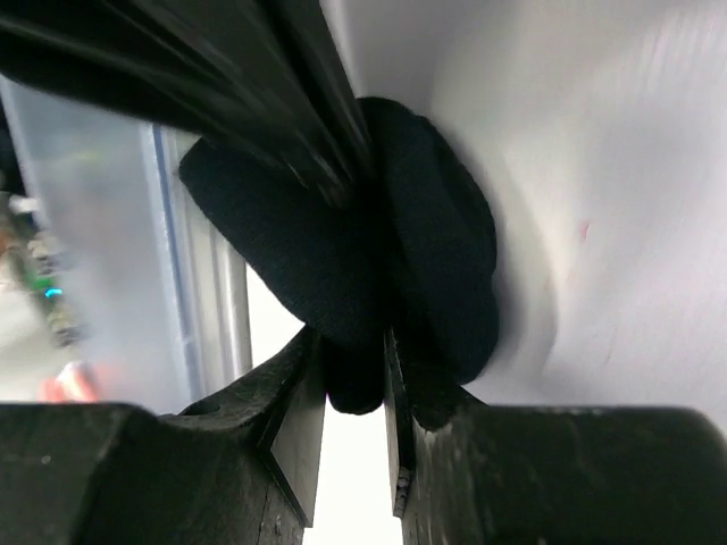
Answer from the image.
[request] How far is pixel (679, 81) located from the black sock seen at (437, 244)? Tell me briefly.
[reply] It's about 58 millimeters.
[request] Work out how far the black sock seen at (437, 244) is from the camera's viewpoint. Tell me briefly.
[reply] The black sock seen at (437, 244) sits about 109 millimeters away.
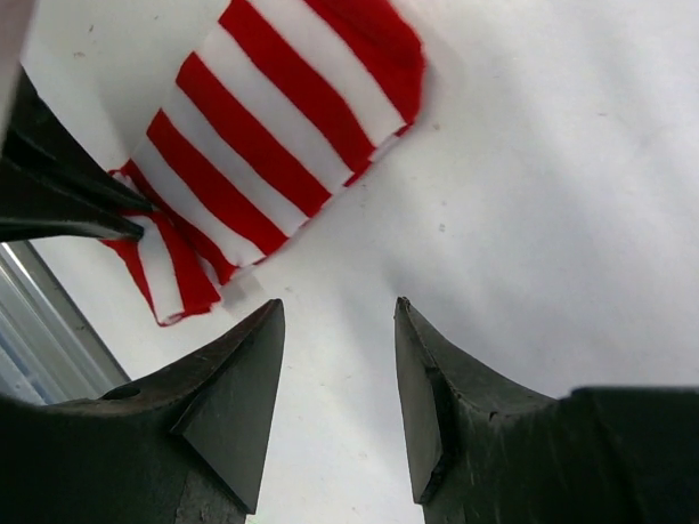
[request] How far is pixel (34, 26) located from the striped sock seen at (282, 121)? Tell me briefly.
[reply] It's about 135 millimeters.
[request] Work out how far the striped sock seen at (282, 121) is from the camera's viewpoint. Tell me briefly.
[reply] The striped sock seen at (282, 121) sits about 184 millimeters away.
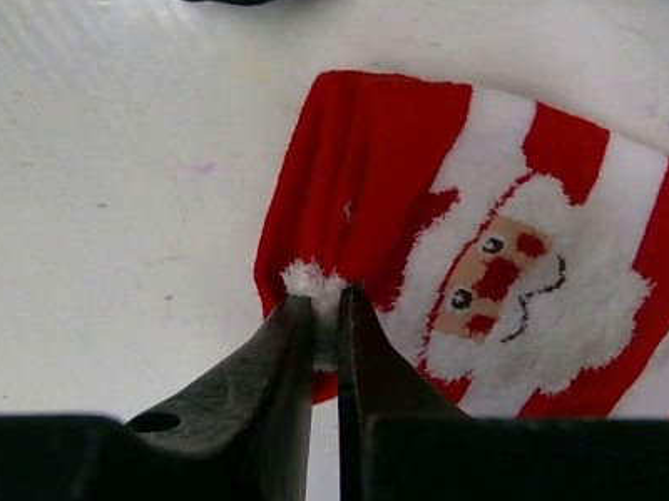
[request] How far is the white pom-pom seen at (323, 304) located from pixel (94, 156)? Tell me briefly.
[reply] It's about 70 millimeters.
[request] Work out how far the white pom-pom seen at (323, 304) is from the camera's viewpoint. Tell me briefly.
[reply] The white pom-pom seen at (323, 304) sits about 138 millimeters away.
